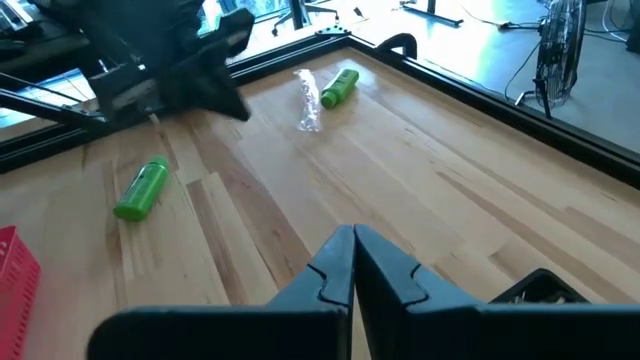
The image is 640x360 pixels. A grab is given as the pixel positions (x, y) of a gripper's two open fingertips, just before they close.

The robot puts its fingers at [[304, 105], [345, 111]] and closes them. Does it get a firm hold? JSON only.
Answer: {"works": false, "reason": "slips"}

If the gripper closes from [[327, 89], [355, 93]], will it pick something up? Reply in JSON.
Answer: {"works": true}

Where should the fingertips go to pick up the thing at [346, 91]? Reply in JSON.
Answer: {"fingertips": [[316, 96], [356, 98]]}

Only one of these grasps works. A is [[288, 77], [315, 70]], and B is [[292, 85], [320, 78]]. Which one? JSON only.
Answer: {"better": "B", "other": "misses"}

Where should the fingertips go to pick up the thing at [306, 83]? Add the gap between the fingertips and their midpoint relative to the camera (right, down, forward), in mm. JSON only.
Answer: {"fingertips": [[296, 89], [321, 84]], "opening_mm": 44, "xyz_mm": [-31, -164, 573]}

